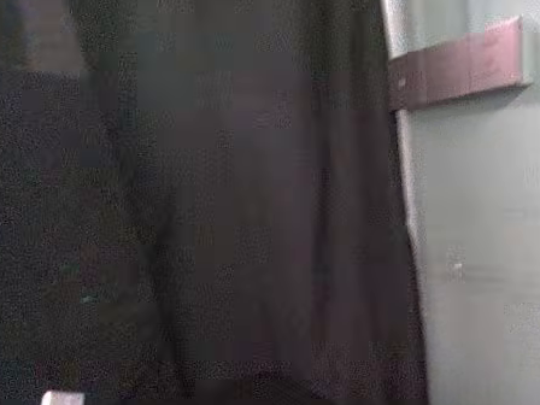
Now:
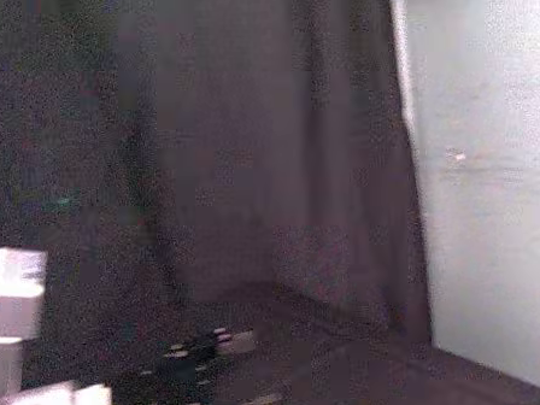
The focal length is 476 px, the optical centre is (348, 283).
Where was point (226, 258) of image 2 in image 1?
[234, 350]
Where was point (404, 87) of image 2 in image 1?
[407, 198]
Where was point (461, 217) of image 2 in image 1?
[459, 319]
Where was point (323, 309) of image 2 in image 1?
out of view
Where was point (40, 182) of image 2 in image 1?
[70, 281]
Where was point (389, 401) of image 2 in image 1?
out of view
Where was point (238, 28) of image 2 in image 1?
[260, 147]
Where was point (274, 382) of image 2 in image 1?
out of view
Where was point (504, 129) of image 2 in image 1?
[499, 245]
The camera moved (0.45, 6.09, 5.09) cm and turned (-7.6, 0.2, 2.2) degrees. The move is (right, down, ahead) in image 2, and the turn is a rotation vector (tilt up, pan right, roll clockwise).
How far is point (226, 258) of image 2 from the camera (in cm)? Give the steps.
In image 1: (234, 350)
Lens distortion: small
With the camera's turn undone = (234, 350) rotated by (7.6, -0.2, -2.2) degrees = (235, 291)
Disparity in y = 291 − 258 = 33 px
Pixels from centre = 291 − 283 = 8 px
Depth = (focal length × move down − pixels from centre × move ahead) / disparity = (476 × 6.09 − 8 × 5.09) / 33 = (2898.84 − 40.72) / 33 = 2858.12 / 33 = 86.6 cm
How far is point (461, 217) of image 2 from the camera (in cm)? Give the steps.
In image 1: (459, 319)
Lens distortion: small
With the camera's turn undone = (459, 319) rotated by (7.6, -0.2, -2.2) degrees = (457, 252)
Disparity in y = 252 − 217 = 35 px
Pixels from centre = 252 − 283 = -31 px
Depth = (focal length × move down − pixels from centre × move ahead) / disparity = (476 × 6.09 − (-31) × 5.09) / 35 = (2898.84 − (-157.79)) / 35 = 3056.63 / 35 = 87.3 cm
